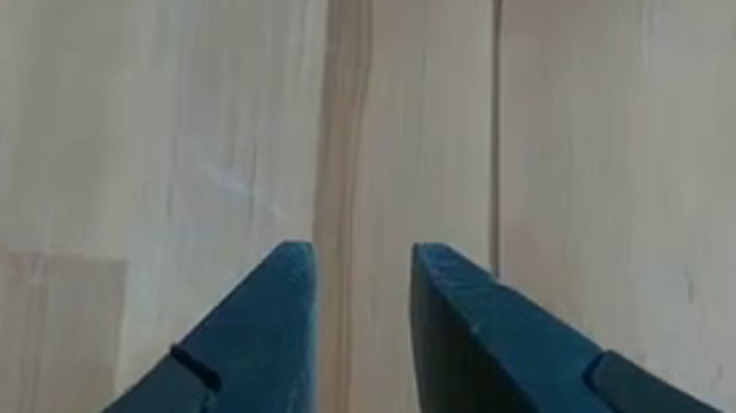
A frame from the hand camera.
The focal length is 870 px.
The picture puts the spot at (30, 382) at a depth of 8 inches.
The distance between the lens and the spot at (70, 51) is 8 inches.
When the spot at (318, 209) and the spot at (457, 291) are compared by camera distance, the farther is the spot at (318, 209).
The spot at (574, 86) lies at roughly 9 inches from the camera.
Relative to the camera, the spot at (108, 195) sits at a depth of 8 inches.
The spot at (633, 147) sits 9 inches from the camera.
